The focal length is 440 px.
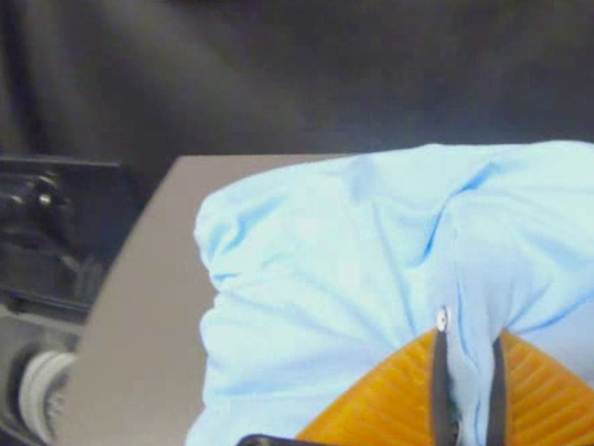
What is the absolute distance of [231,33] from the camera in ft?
1.480

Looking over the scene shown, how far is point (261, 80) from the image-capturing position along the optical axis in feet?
1.625

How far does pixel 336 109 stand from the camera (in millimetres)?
511

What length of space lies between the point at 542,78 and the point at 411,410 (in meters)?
0.476

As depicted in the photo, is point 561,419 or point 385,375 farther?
point 385,375

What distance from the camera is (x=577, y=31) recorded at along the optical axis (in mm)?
367

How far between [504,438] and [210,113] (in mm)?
533

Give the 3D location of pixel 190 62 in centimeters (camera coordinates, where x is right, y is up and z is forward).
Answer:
(-14.1, 20.4, 49.0)

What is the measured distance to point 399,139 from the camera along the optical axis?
1.724ft

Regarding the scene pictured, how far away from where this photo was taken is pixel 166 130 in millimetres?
580

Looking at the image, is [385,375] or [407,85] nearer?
[385,375]

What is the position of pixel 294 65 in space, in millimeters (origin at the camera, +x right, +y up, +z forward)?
(-13, 198, 473)

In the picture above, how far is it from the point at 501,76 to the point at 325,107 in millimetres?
213

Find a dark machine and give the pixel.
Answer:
(22, 293)

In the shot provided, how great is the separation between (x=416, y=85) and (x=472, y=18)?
0.364ft

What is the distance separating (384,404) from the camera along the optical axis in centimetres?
10.6

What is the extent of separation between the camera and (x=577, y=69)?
15.87 inches

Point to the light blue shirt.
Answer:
(469,251)

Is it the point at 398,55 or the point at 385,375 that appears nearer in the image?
the point at 385,375
